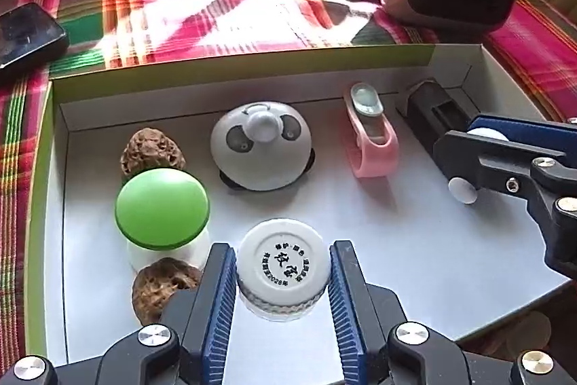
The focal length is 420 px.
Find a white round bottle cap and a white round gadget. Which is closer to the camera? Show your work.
White round bottle cap: pixel (281, 254), depth ≈ 11.4 cm
White round gadget: pixel (263, 147), depth ≈ 17.9 cm
Compare the depths: 11.4 < 17.9
Closer: white round bottle cap
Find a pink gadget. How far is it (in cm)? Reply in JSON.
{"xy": [372, 144], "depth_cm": 18.4}
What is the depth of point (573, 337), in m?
0.148
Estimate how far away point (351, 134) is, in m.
0.209
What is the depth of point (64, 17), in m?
0.267
